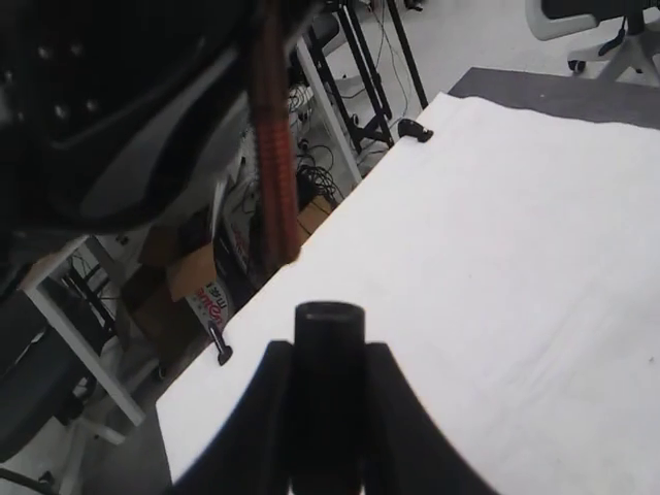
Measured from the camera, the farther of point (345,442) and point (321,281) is point (321,281).
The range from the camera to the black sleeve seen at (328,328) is 10.3 cm.
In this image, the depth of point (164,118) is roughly 11.9 cm.
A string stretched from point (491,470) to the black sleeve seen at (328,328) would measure 31.8 cm.
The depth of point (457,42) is 266.6 cm.
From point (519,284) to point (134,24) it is 42.3 cm.
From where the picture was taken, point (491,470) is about 36.1 cm away.
